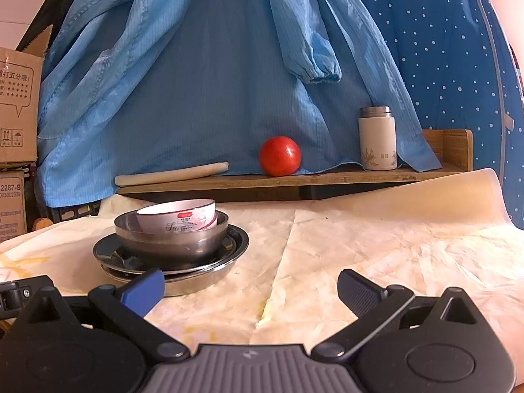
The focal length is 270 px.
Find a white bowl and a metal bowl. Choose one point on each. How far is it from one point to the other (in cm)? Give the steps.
White bowl: at (191, 214), depth ≈ 25.9 cm
Metal bowl: at (167, 251), depth ≈ 24.3 cm
Offset across the image ≈ 4.0 cm
Depth offset = 25.9 − 24.3 = 1.6 cm
Straight-line distance = √(offset across the image² + depth offset²) = √(4.0² + 1.6²) = 4.3 cm
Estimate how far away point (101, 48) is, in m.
0.390
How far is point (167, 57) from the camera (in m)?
0.494
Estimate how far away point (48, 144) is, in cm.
36.4
